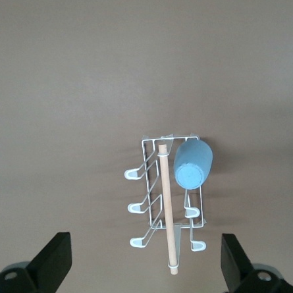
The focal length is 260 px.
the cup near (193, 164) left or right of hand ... Right
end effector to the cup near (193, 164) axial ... 28.8 cm
